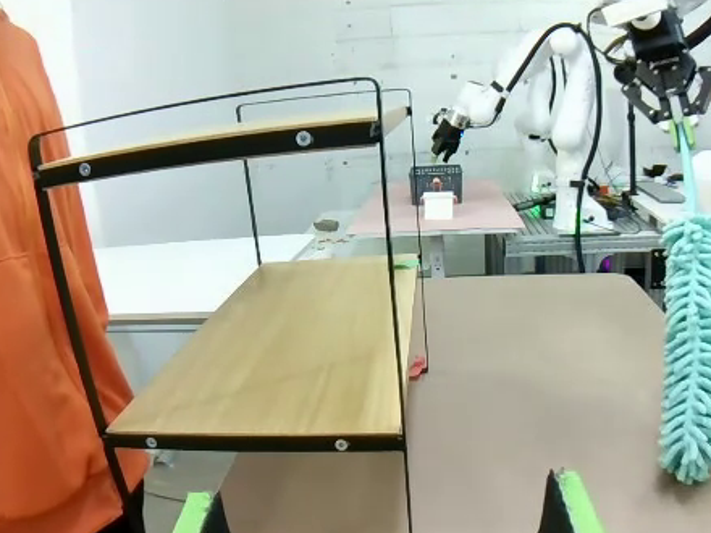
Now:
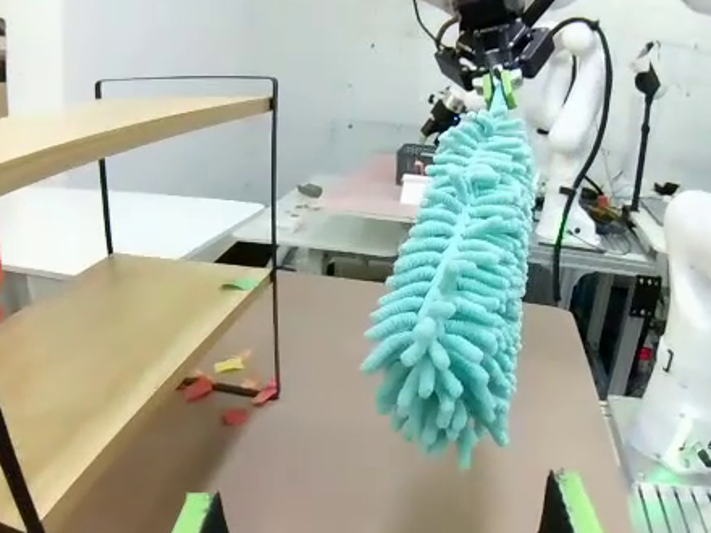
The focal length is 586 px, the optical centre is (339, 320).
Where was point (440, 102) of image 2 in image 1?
[445, 121]
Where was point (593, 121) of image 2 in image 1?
[590, 117]
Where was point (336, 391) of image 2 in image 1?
[472, 359]
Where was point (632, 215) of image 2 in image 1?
[633, 199]
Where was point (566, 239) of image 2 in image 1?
[583, 228]
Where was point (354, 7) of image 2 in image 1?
[331, 47]
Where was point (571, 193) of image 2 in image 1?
[580, 185]
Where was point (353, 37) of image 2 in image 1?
[334, 76]
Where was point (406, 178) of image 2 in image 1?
[427, 196]
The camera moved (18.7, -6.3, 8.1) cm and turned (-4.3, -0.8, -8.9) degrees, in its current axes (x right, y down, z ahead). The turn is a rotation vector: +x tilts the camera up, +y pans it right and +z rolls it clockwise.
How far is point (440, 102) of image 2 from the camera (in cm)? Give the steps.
Match in image 1: (445, 121)
Lens distortion: too large to triangulate
Depth ~ 190.9 cm
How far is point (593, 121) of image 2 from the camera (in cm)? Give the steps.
Match in image 1: (590, 117)
Lens distortion: too large to triangulate
Depth ~ 162.6 cm
